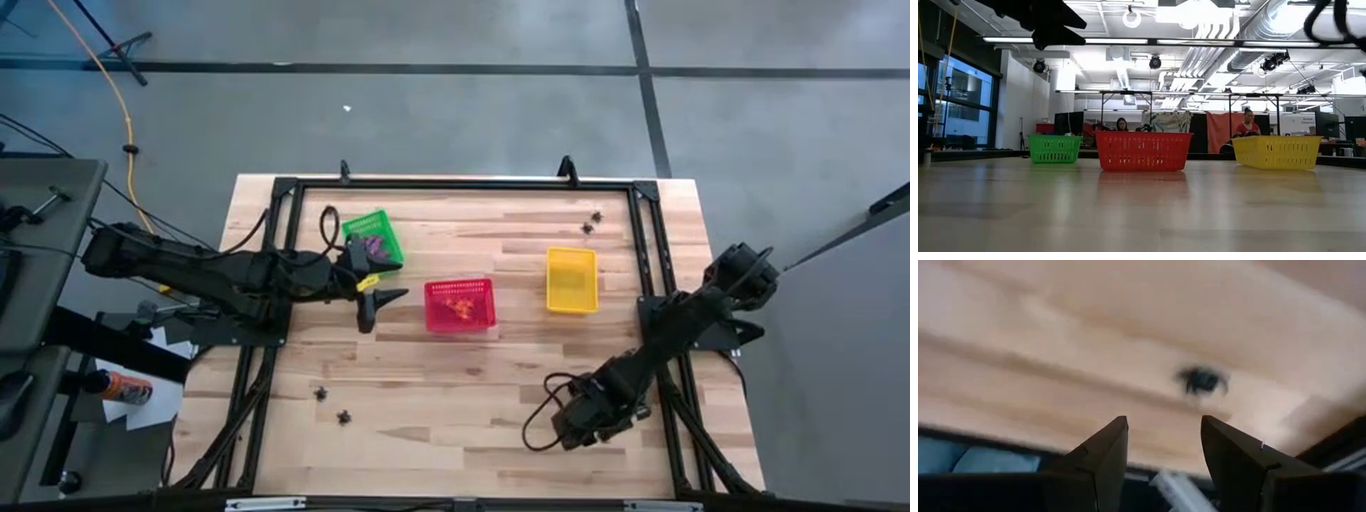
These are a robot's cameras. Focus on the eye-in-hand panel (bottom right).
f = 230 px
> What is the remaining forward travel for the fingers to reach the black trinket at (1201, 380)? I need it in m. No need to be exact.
about 0.03 m
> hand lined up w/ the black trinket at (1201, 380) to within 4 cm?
yes
